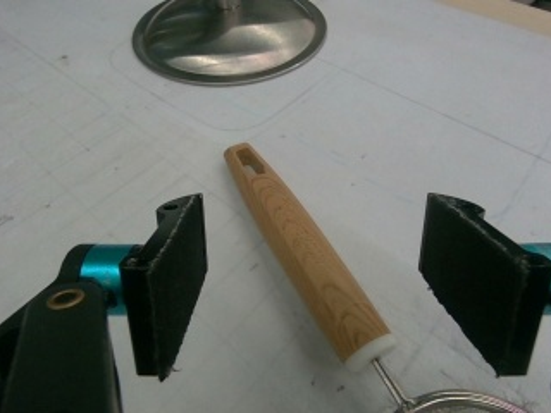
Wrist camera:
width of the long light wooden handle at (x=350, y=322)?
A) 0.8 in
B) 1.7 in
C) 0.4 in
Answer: A)
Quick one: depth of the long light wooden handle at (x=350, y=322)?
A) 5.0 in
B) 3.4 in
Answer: A)
